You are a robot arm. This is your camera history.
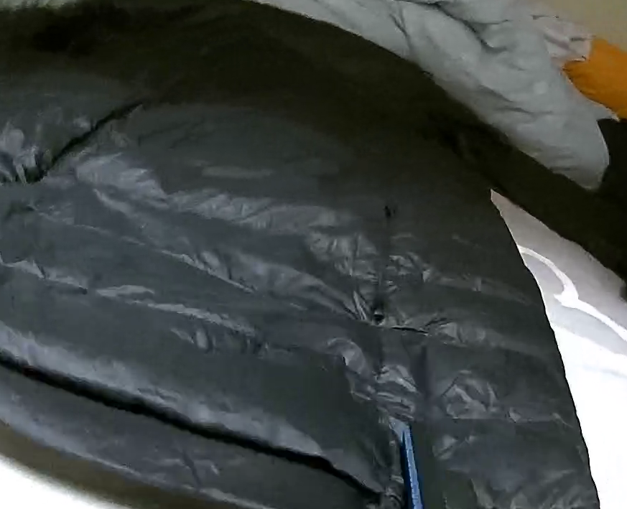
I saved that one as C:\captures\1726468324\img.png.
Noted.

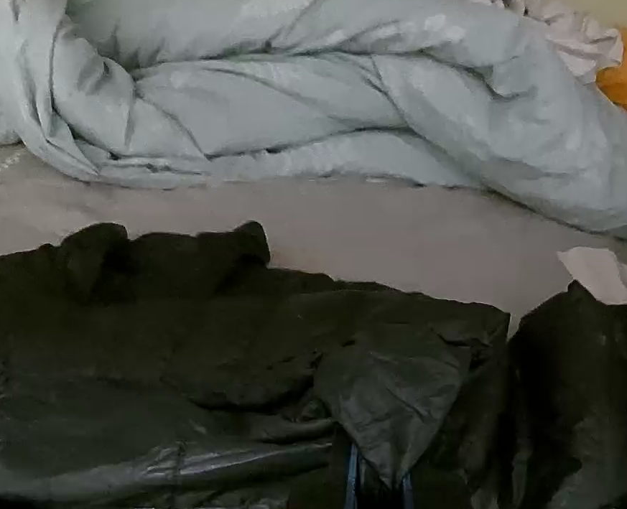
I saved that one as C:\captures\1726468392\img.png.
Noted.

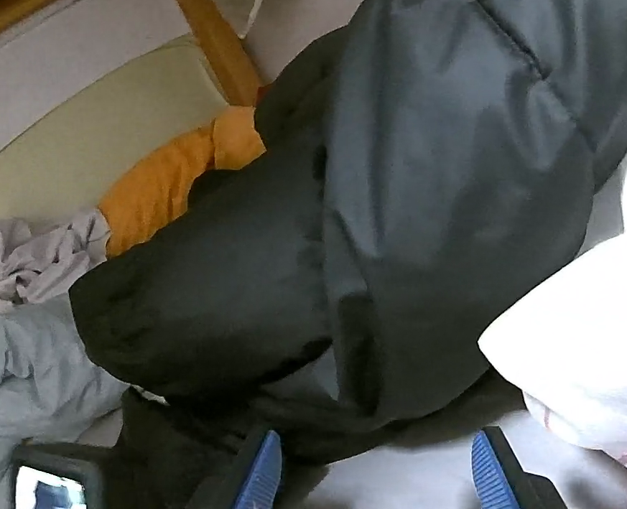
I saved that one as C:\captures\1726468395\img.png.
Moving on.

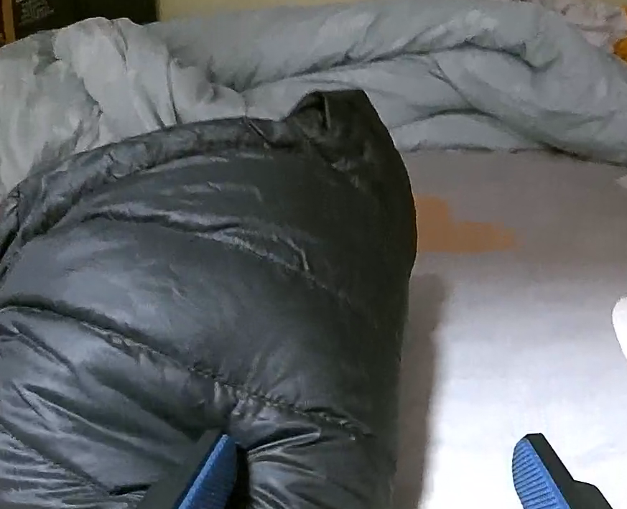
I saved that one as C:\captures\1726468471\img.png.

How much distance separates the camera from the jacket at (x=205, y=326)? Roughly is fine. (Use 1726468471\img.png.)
Around 11 centimeters
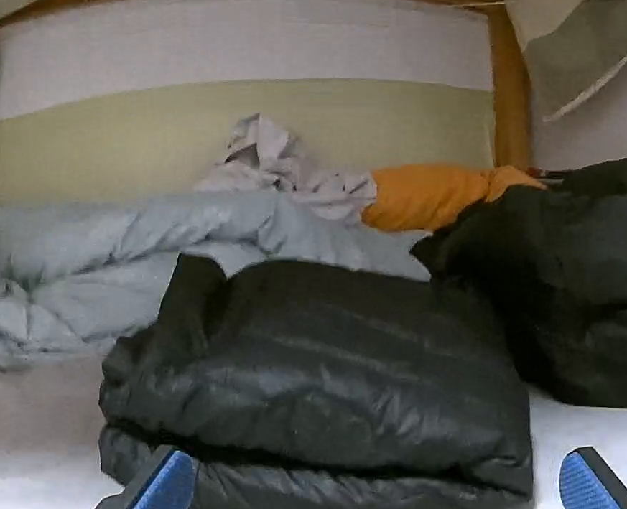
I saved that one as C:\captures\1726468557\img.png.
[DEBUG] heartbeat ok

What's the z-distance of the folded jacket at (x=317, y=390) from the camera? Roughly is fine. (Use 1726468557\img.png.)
Around 22 centimeters
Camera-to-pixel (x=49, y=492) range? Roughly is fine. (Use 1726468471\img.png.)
Around 9 centimeters
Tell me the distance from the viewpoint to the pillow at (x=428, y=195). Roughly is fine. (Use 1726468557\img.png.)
Around 93 centimeters
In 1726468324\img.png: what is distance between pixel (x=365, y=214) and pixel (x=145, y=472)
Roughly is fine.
Around 17 centimeters
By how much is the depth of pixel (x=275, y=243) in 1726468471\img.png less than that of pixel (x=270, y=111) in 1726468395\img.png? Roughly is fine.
33 centimeters
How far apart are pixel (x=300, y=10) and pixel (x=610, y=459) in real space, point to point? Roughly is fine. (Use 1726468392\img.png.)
Around 50 centimeters
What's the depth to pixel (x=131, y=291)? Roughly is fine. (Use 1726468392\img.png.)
Around 28 centimeters
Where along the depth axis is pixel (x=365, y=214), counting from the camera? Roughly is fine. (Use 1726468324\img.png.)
Around 23 centimeters
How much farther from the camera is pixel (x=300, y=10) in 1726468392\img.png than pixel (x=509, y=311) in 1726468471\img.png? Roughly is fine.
19 centimeters
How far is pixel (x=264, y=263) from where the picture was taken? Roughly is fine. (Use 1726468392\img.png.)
Around 32 centimeters
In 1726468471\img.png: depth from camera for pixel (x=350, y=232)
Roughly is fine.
Around 15 centimeters
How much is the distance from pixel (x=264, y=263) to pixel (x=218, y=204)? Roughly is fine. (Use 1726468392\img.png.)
Around 15 centimeters
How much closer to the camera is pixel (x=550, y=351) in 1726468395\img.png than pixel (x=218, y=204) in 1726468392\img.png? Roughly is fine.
33 centimeters
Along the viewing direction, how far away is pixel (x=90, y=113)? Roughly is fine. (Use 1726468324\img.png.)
Around 24 centimeters
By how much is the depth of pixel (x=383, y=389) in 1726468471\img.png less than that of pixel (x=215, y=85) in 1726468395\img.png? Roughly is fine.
91 centimeters
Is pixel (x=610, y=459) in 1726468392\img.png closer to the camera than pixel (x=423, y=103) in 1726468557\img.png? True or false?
True
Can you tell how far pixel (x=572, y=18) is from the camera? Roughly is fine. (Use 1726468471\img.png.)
Around 64 centimeters
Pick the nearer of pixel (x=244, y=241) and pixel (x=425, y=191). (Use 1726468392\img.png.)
Pixel (x=244, y=241)
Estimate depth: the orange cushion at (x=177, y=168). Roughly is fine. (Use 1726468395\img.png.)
Around 82 centimeters
